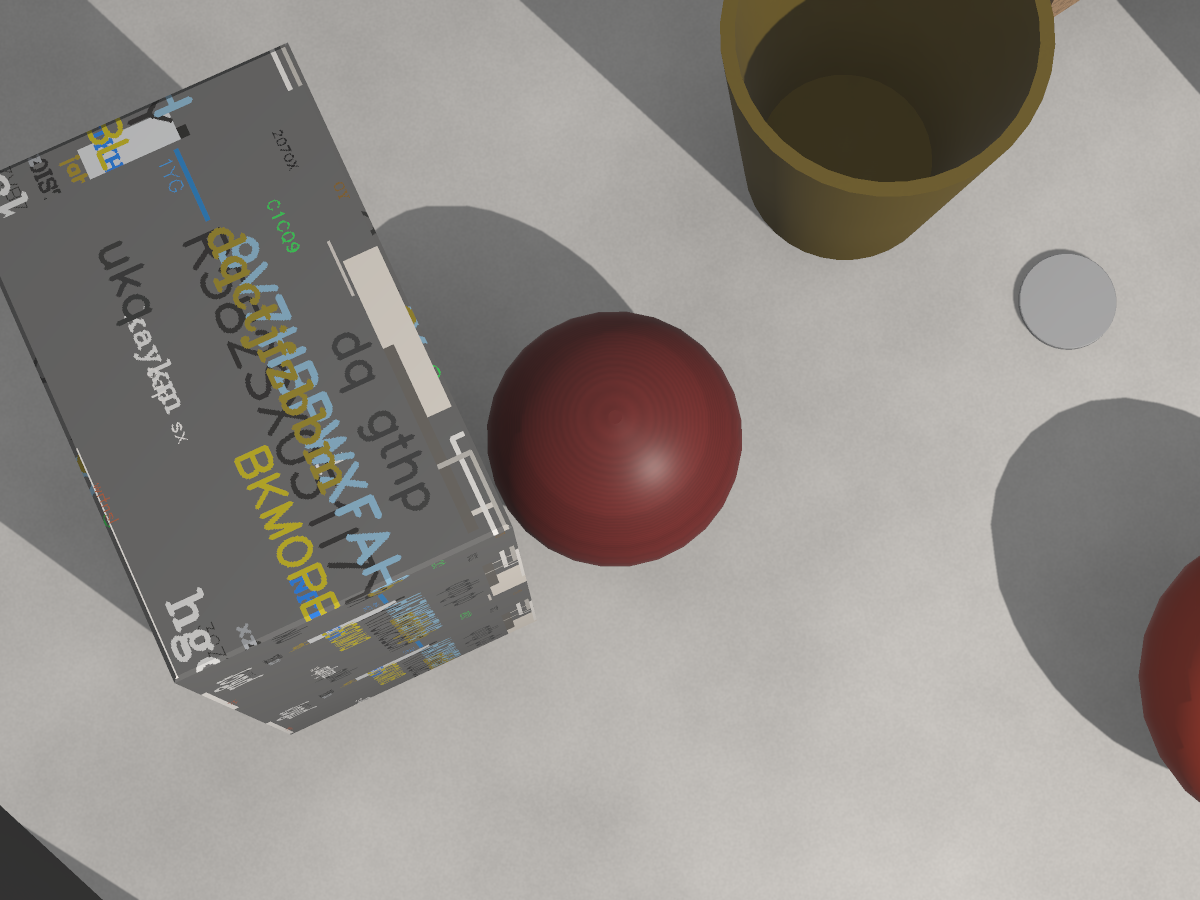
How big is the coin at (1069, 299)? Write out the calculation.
Real size ≈ 2.3 cm
Opposite edges: (1024, 322), (1110, 279)
Apparent size = √((1110 − 1024)² + (322 − 279)²) = 96 px
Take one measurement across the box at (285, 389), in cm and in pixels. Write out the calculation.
Real size ≈ 6.2 cm
Opposite edges: (85, 479), (420, 330)
Apparent size = √((420 − 85)² + (479 − 330)²) = 367 px
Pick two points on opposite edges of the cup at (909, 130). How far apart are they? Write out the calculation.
Real size ≈ 5.9 cm
Opposite edges: (736, 130), (1023, 130)
Apparent size = 1023 − 736 = 287 px
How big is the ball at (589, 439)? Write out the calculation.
Real size ≈ 5.5 cm
Opposite edges: (487, 439), (741, 439)
Apparent size = 741 − 487 = 254 px
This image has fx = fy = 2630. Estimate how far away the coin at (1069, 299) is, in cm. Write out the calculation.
Distance = focal length × real size ÷ apparent size = 2630 × 2.3 ÷ 96 = 63.0 cm
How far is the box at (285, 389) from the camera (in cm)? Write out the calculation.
Distance = focal length × real size ÷ apparent size = 2630 × 6.2 ÷ 367 = 44.4 cm
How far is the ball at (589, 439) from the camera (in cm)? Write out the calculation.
Distance = focal length × real size ÷ apparent size = 2630 × 5.5 ÷ 254 = 56.9 cm
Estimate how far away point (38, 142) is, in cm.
62.5
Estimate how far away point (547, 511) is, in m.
0.566
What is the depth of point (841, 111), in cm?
62.2
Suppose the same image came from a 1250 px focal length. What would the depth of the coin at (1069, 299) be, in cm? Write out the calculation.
Distance = focal length × real size ÷ apparent size = 1250 × 2.3 ÷ 96 = 29.9 cm
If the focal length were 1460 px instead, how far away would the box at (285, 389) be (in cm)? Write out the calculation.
Distance = focal length × real size ÷ apparent size = 1460 × 6.2 ÷ 367 = 24.7 cm
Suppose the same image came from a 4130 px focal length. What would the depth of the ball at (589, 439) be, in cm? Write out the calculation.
Distance = focal length × real size ÷ apparent size = 4130 × 5.5 ÷ 254 = 89.4 cm
